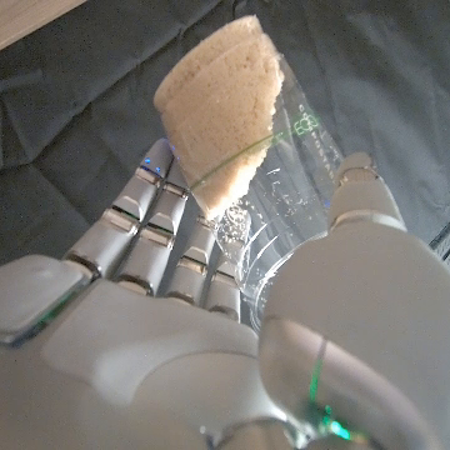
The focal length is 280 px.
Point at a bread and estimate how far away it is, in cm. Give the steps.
Pixel: (216, 113)
Endpoints: (173, 145), (278, 93)
Size in pixels = √((278 − 173)² + (145 − 93)²) = 117 px
True size ≈ 4.3 cm
Depth = focal length × true size / size in pixels = 280 × 4.3 / 117 = 10.3 cm
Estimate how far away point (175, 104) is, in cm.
10.7
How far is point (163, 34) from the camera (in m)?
0.417
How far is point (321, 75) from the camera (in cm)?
54.8
